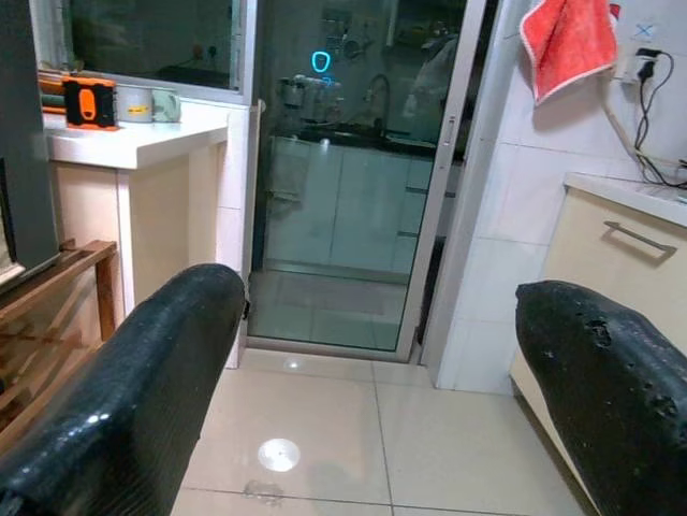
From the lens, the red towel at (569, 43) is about 36.1 in away.
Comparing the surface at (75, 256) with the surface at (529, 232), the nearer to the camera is the surface at (75, 256).
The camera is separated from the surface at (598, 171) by 41.8 in.
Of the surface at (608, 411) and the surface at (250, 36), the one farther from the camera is the surface at (250, 36).
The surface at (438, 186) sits 49.9 in from the camera.
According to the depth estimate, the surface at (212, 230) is 43.5 in from the camera.
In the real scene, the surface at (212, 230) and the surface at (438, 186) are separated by 25.5 in, point to point.
